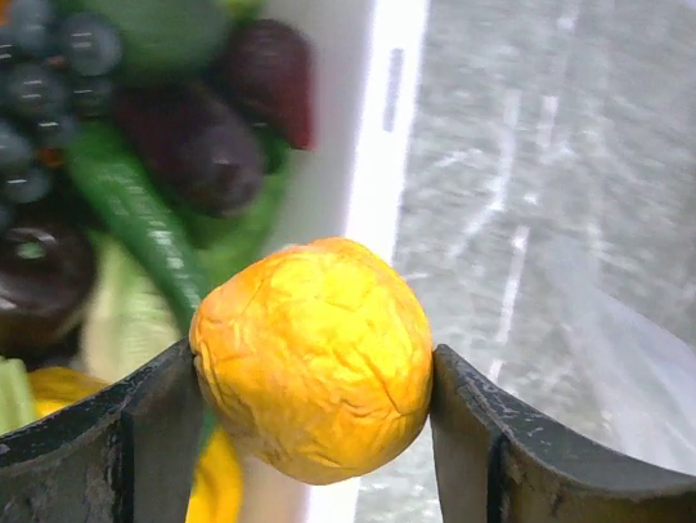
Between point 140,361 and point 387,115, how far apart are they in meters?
0.16

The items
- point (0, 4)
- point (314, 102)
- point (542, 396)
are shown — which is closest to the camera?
point (0, 4)

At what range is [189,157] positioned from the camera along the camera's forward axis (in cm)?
21.0

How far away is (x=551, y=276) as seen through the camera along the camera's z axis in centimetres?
47.7

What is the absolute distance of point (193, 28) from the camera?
19.9 cm

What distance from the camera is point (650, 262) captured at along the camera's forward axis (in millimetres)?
534

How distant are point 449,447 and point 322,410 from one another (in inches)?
1.04

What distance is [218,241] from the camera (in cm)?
24.9

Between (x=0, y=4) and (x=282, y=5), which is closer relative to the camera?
(x=0, y=4)

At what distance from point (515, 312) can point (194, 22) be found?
1.140ft

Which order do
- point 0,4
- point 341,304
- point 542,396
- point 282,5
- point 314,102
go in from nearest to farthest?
point 341,304 → point 0,4 → point 314,102 → point 282,5 → point 542,396

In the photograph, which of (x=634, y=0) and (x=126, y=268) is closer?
(x=126, y=268)

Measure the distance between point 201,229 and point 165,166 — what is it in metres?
0.04

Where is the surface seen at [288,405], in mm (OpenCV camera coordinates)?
(-12, 30, 113)

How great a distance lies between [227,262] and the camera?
252mm

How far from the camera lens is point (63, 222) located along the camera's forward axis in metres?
0.22

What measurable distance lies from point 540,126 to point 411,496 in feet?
1.04

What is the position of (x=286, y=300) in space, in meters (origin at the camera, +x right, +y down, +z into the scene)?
(-0.013, 0.008, 0.116)

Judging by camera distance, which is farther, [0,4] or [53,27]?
[0,4]

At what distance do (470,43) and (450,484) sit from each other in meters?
0.40

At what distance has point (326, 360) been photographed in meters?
0.11

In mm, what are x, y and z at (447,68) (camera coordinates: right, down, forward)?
(75, -146, 429)

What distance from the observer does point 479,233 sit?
44.2cm
